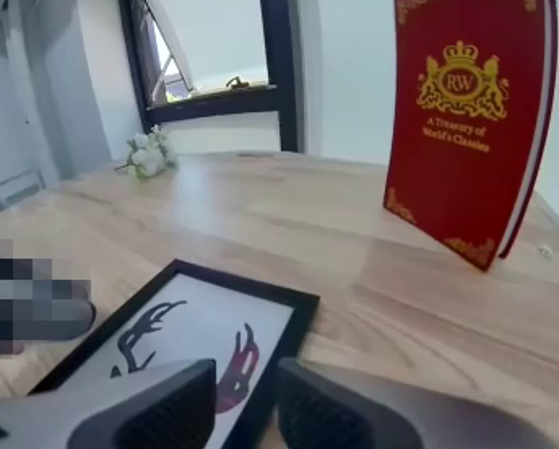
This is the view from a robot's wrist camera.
> Which is further into the scene, the spot at (236, 293) or the spot at (112, 116)?
[A] the spot at (112, 116)
[B] the spot at (236, 293)
A
> depth from camera for the spot at (23, 122)
[A] 173 centimeters
[B] 284 centimeters
[C] 105 centimeters
[D] 64 centimeters
C
> Tell me how far into the scene the spot at (333, 52) sits, measured from the camera.
[A] 308 centimeters
[B] 80 centimeters
[C] 157 centimeters
[D] 41 centimeters
B
> Would the spot at (436, 108) be more than 10 centimeters from the camera in this shot?
[A] Yes
[B] No
A
